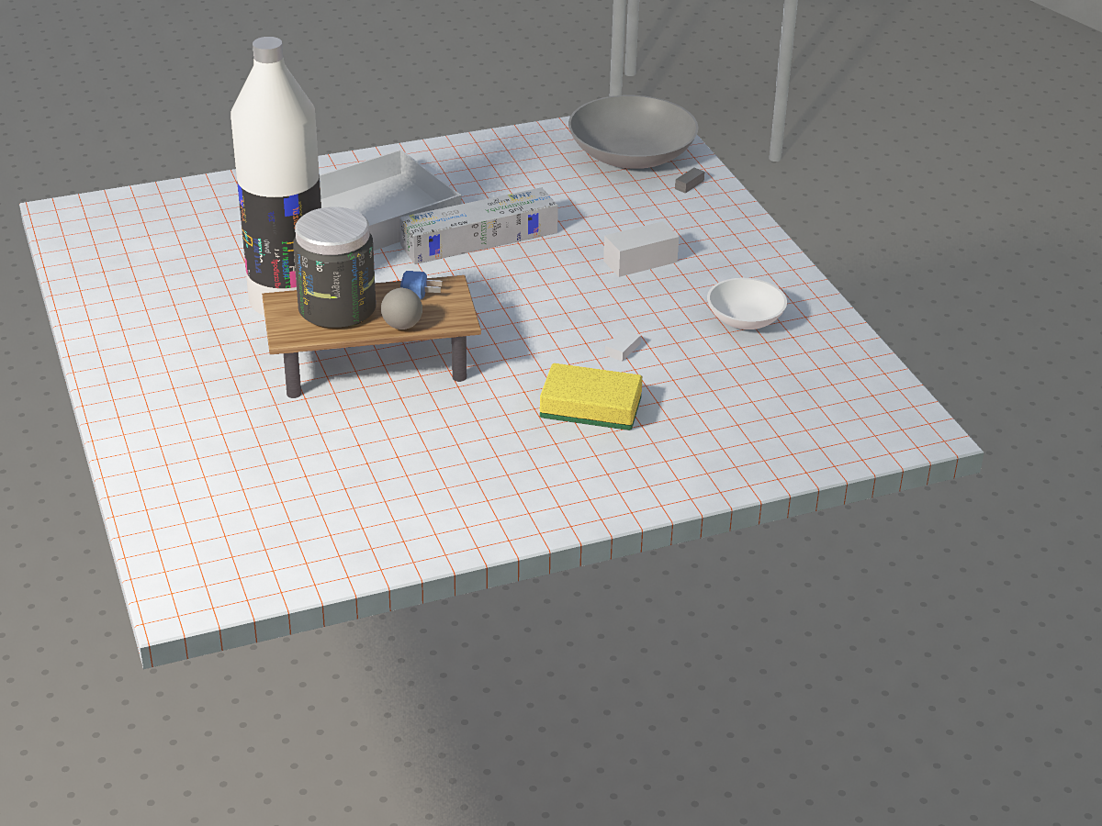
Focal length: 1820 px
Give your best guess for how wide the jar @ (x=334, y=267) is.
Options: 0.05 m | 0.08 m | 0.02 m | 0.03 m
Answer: 0.08 m
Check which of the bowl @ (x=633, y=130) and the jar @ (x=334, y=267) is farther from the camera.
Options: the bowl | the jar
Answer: the bowl
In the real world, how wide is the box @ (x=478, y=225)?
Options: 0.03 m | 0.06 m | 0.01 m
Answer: 0.06 m
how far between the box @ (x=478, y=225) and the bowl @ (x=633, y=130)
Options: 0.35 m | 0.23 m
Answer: 0.35 m
